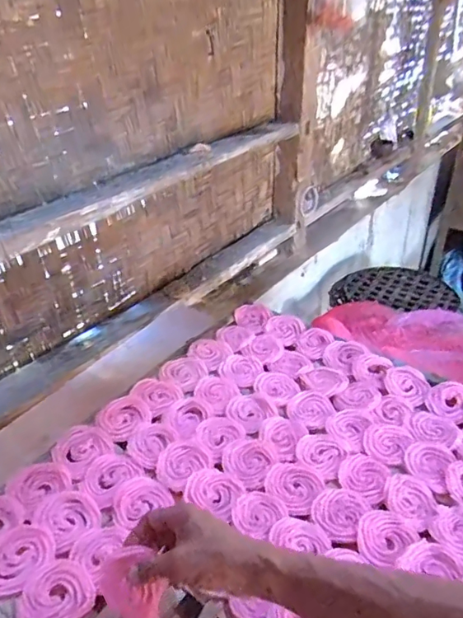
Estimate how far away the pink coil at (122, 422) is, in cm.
70.9
